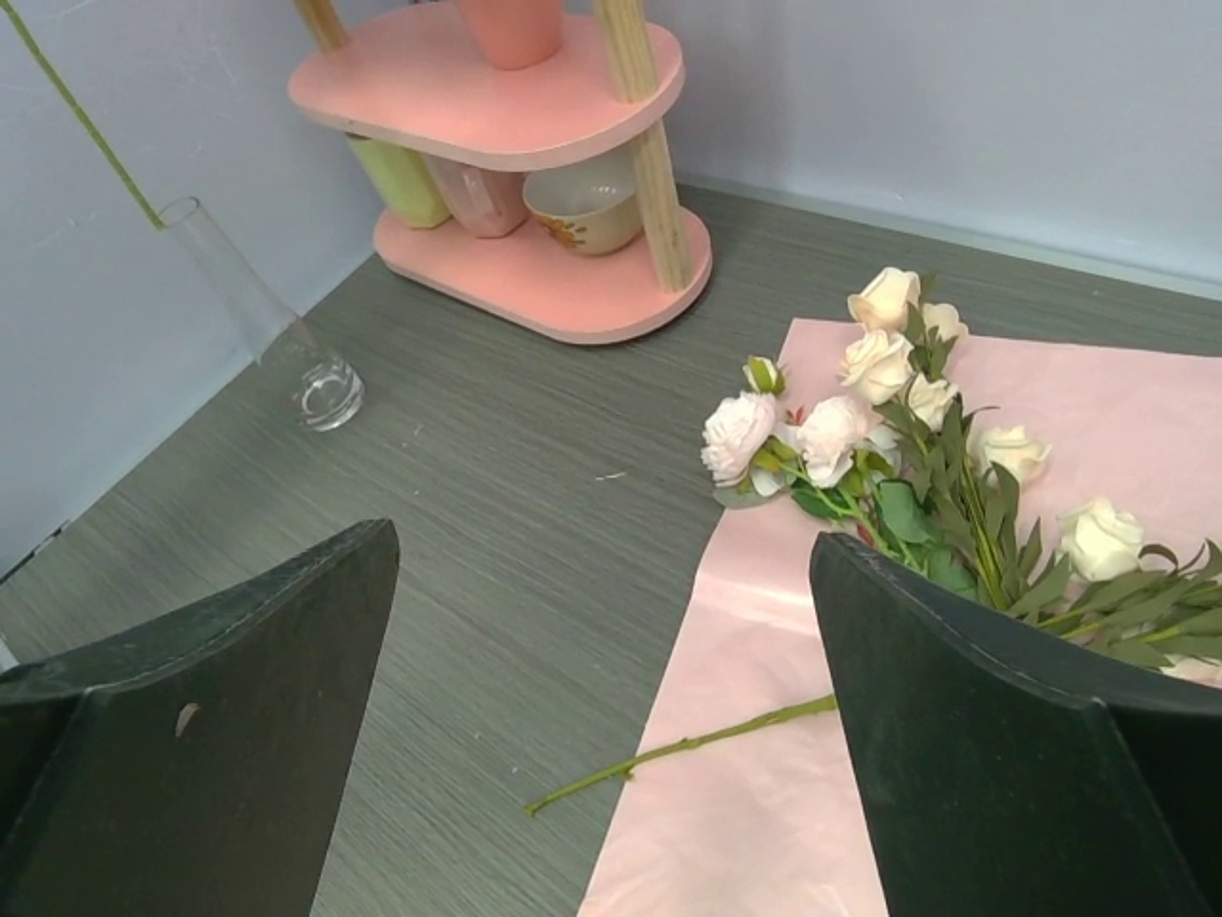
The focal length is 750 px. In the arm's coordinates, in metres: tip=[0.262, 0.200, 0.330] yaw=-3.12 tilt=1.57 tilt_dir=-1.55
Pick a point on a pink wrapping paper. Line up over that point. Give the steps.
Pink wrapping paper: pixel (745, 826)
Spot straight below the gripper: (755, 869)
Offset right in the picture: about -0.003 m
Offset up in the picture: about 0.021 m
Picture right, in the arm's axes = (cos(yaw), sin(yaw)) = (cos(-3.12), sin(-3.12)) = (-1.000, -0.022)
Picture up, in the arm's axes = (-sin(yaw), cos(yaw)) = (0.022, -1.000)
Move = offset right * picture right + offset up * picture up = -0.003 * (-1.000, -0.022) + 0.021 * (0.022, -1.000) = (0.003, -0.021) m
New position = tip + move = (0.262, 0.200) + (0.003, -0.021) = (0.265, 0.179) m
Distance to move = sqrt(0.003^2 + (-0.021)^2) = 0.021 m
Already lined up (within 0.02 m)? 0.021 >= 0.02, so no
